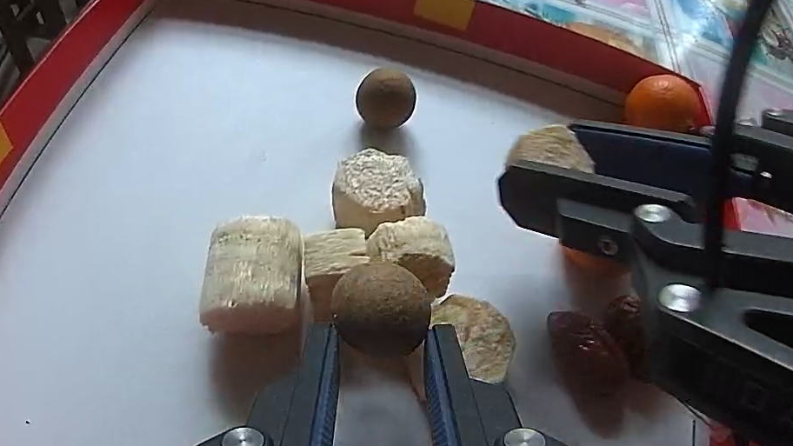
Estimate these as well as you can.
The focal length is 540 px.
How wide must the gripper open to fit around the small brown round fruit located at <383, 305>?
22 mm.

